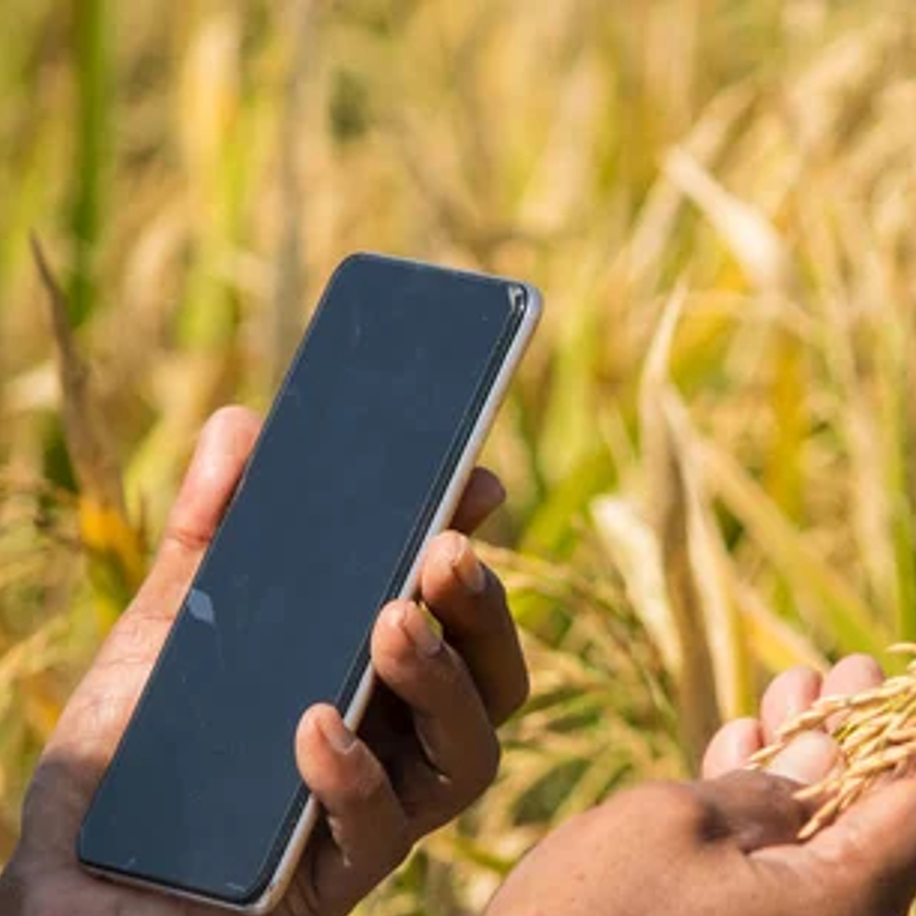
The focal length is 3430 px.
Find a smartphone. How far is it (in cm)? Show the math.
Pixel: (303, 579)
Opposite edges: (154, 884), (453, 273)
Span in pixels = √((453 − 154)² + (884 − 273)²) = 680 px
Real span ≈ 15.3 cm
Distance = focal length × real span ÷ span in pixels = 3430 × 15.3 ÷ 680 = 77.2 cm
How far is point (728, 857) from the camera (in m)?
0.667
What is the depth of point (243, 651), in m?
0.768
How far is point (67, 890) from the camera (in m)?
0.776
